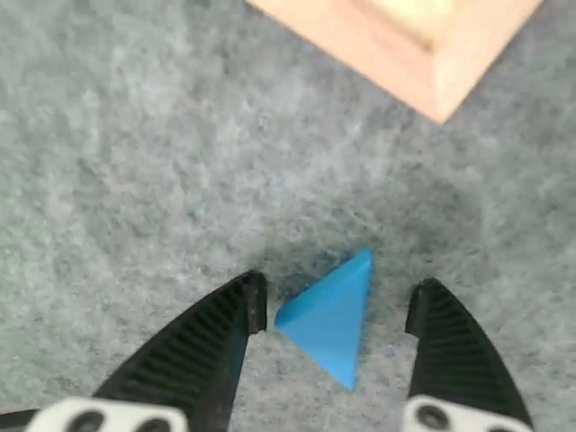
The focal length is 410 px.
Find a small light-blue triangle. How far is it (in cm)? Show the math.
Position in the image: (331, 320)
Edge pixels: (280, 308), (362, 320)
Size in pixels = sqrt((362 - 280)^2 + (320 - 308)^2) = 83 px
True size: about 2.6 cm
Distance from the camera = focal length * true size / size in pixels = 410 * 2.6 / 83 = 12.8 cm
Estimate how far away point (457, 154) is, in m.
0.104
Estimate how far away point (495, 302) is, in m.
0.125
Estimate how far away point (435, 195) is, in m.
0.110
